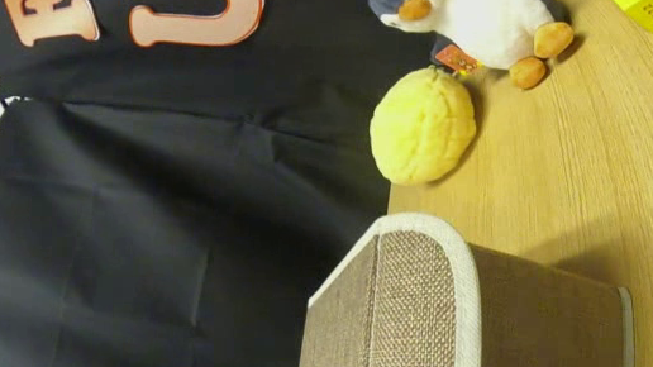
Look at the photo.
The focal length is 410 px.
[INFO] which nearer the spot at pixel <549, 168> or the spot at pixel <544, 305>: The spot at pixel <544, 305>.
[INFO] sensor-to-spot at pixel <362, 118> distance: 1.047 meters.
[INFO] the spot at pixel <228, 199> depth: 1.086 meters.
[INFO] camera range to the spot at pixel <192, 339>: 0.893 meters.
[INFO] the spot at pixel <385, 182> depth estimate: 1.072 meters.
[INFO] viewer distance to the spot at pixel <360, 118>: 1.049 meters.
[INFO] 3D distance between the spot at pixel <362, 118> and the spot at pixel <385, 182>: 0.201 meters.
